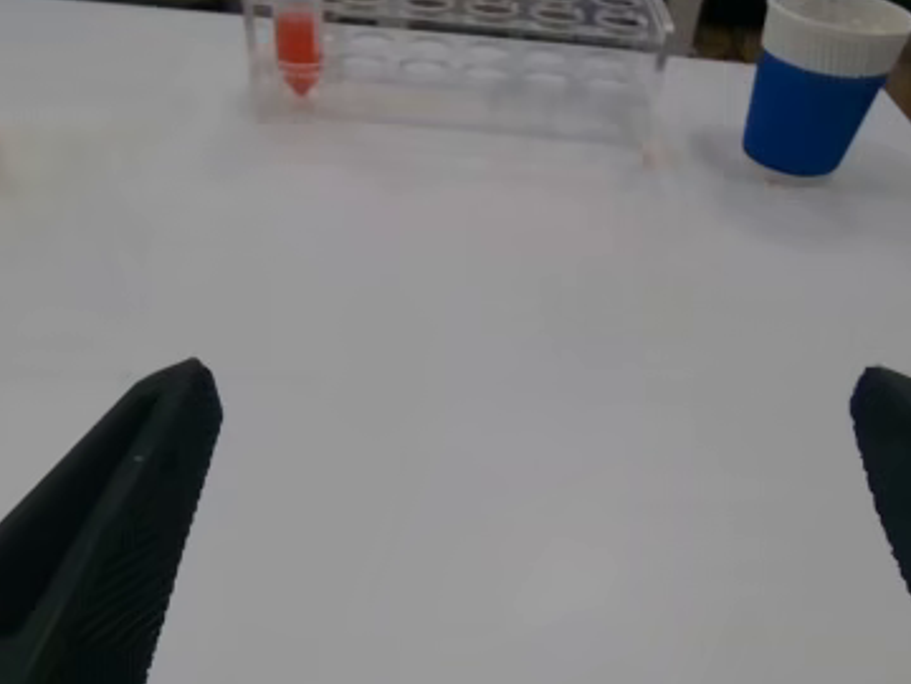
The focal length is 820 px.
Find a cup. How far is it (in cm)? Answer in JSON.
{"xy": [838, 29], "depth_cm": 41.8}
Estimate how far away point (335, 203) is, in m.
0.429
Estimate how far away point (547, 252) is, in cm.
41.2
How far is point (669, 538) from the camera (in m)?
0.287
